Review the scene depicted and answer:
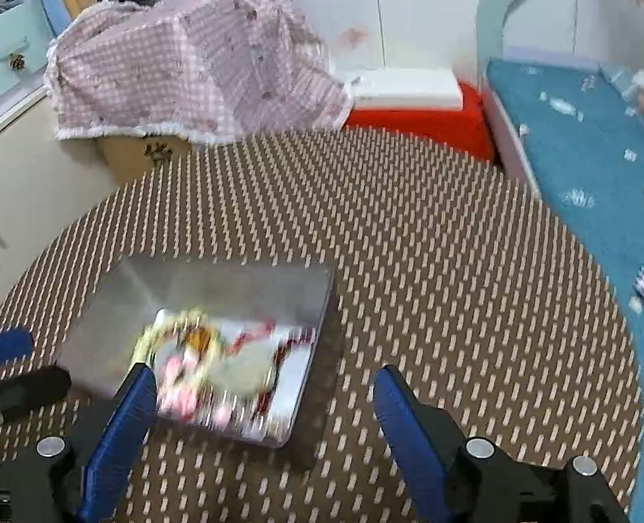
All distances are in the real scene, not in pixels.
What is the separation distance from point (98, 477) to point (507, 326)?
0.242 metres

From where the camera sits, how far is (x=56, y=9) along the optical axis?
0.796 meters

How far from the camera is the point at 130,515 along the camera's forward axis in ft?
0.567

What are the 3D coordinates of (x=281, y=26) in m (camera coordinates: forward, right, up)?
(1.068, -0.103, 0.738)

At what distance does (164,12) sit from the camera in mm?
826

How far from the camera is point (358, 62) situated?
1.411 meters

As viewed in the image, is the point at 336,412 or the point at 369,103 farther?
the point at 369,103

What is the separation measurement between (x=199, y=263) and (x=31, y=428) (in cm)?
18.9

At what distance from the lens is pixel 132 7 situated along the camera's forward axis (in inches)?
42.06

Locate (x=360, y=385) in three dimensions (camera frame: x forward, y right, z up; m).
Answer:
(0.224, 0.024, -0.073)

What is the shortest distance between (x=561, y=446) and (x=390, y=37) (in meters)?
1.490

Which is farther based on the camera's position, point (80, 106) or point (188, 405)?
point (80, 106)

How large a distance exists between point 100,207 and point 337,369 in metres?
0.350

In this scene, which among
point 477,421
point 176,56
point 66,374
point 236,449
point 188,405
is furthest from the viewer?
point 176,56

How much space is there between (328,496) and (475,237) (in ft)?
0.706

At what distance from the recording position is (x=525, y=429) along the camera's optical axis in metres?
0.187

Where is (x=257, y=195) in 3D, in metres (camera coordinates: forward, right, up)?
(0.370, -0.061, 0.064)

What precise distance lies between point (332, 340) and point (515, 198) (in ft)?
0.746

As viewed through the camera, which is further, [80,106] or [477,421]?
[80,106]

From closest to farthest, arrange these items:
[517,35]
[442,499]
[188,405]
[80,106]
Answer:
[442,499] < [188,405] < [80,106] < [517,35]

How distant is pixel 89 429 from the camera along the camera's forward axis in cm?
7.2

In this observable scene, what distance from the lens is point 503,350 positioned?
224 millimetres

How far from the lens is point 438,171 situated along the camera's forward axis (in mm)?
359
